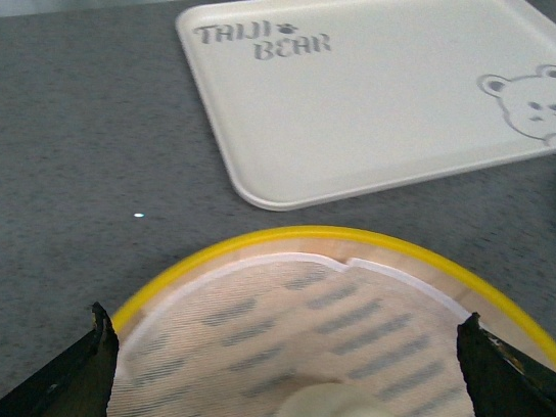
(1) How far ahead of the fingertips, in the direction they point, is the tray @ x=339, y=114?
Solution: Approximately 279 mm
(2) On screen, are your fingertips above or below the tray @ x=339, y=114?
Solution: Below
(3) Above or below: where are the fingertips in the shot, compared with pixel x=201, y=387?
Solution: Above
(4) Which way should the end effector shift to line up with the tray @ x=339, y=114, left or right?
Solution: Right
